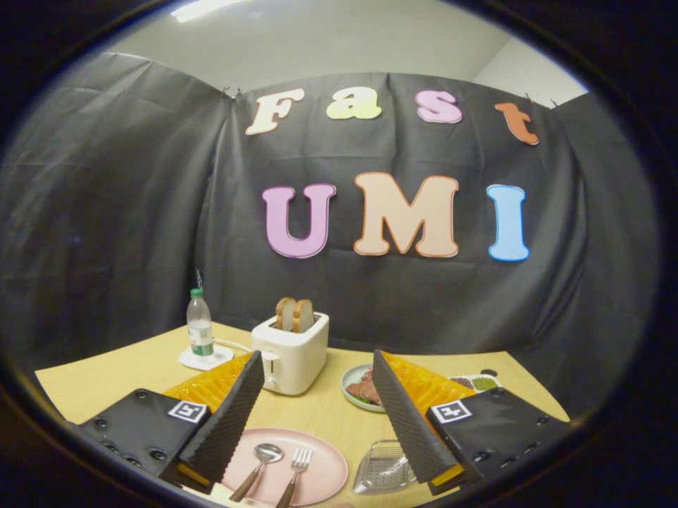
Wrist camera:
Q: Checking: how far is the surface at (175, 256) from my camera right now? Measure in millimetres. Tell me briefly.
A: The estimated depth of the surface at (175, 256) from the camera is 840 mm.
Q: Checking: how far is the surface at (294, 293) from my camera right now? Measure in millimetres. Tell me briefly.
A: The estimated depth of the surface at (294, 293) from the camera is 836 mm.
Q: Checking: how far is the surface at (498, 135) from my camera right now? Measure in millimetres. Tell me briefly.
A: The estimated depth of the surface at (498, 135) from the camera is 643 mm.
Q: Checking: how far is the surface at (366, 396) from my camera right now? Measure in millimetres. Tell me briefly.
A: The estimated depth of the surface at (366, 396) from the camera is 382 mm.
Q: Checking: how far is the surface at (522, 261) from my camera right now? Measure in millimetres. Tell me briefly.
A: The estimated depth of the surface at (522, 261) from the camera is 625 mm.
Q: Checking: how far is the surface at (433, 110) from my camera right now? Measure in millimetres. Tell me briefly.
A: The estimated depth of the surface at (433, 110) from the camera is 722 mm.
